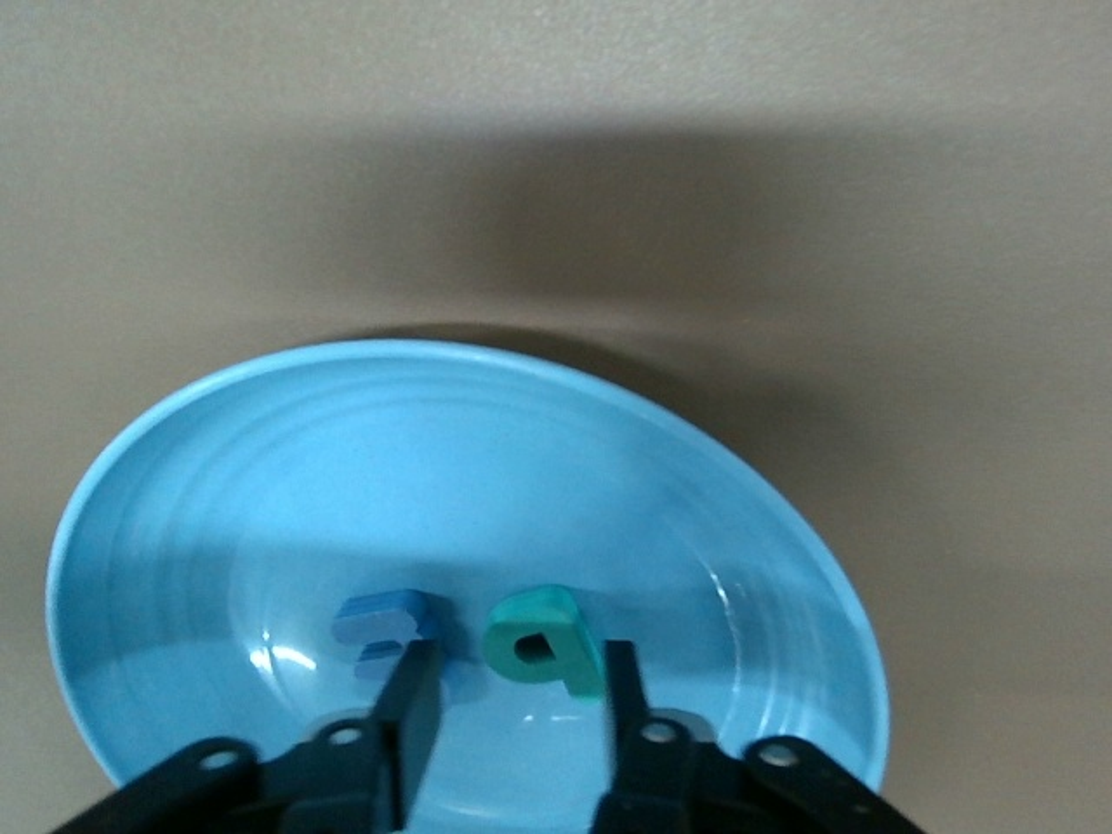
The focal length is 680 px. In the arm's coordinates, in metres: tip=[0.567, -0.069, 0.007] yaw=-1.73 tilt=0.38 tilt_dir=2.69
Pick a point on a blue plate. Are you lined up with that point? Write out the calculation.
Blue plate: at (209, 504)
Where the gripper would land: (518, 679)
Gap right in the image ≈ -0.067 m
Gap up in the image ≈ 0.048 m
Image right, in the arm's axes = (cos(yaw), sin(yaw)) = (cos(-1.73), sin(-1.73)) = (-0.159, -0.987)
Image up, in the arm's axes = (-sin(yaw), cos(yaw)) = (0.987, -0.159)
Move = gap right * image right + gap up * image up = -0.067 * (-0.159, -0.987) + 0.048 * (0.987, -0.159) = (0.058, 0.058) m
New position = tip + move = (0.567, -0.069) + (0.058, 0.058) = (0.625, -0.011) m
Length of the move = sqrt(0.058^2 + 0.058^2) = 0.082 m
Lined up (within 0.02 m)? 0.082 >= 0.02, so no
